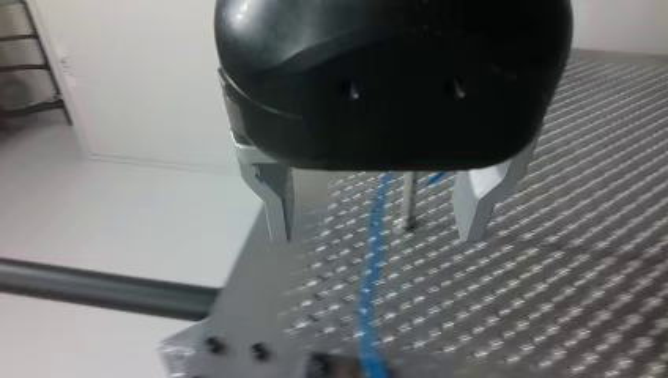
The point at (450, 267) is 0.000 m above the work surface.
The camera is 0.265 m above the work surface.
